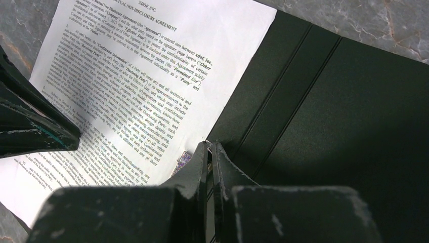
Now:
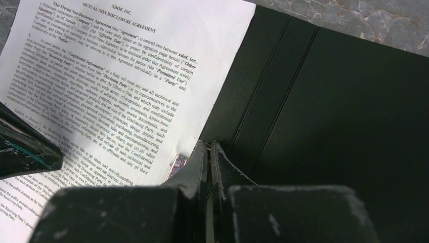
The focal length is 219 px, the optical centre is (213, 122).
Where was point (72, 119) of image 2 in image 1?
[96, 106]
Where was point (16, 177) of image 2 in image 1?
[49, 152]
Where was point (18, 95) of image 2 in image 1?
[54, 80]
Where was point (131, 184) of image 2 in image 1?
[142, 172]
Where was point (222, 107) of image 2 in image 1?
[232, 111]
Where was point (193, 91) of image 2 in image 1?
[205, 92]
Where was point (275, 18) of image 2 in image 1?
[295, 25]
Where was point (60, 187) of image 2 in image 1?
[82, 166]
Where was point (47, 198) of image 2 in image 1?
[71, 174]
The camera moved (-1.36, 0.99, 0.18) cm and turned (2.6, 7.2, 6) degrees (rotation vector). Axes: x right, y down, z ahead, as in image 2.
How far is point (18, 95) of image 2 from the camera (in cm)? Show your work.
In image 1: (54, 80)
Lens distortion: small
With the camera's turn undone = (54, 80) rotated by (-2.6, -7.2, -6) degrees = (5, 106)
Shift in x = 5 - 18 = -13 px
Pixels from centre = 5 - 213 = -208 px
Depth = (focal length * move right - pixels from centre * move ahead) / shift = (219 * (-1.36) - (-208) * 0.18) / (-13) = (-297.84 - (-37.44)) / (-13) = -260.4 / (-13) = 20.0 cm
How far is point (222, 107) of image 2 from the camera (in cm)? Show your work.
In image 1: (232, 111)
Lens distortion: small
With the camera's turn undone = (232, 111) rotated by (-2.6, -7.2, -6) degrees = (204, 120)
Shift in x = 204 - 222 = -18 px
Pixels from centre = 204 - 213 = -9 px
Depth = (focal length * move right - pixels from centre * move ahead) / shift = (219 * (-1.36) - (-9) * 0.18) / (-18) = (-297.84 - (-1.62)) / (-18) = -296.22 / (-18) = 16.5 cm
